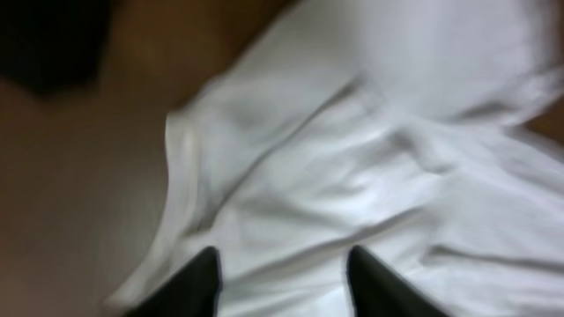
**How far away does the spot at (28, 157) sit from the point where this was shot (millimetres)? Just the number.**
190

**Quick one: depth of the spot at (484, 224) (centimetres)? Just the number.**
27.4

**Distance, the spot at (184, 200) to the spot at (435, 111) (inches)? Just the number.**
8.7

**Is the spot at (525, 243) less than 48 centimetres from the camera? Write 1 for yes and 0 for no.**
1

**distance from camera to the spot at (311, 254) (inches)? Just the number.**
9.3

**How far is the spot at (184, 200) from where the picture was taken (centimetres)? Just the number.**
21.4

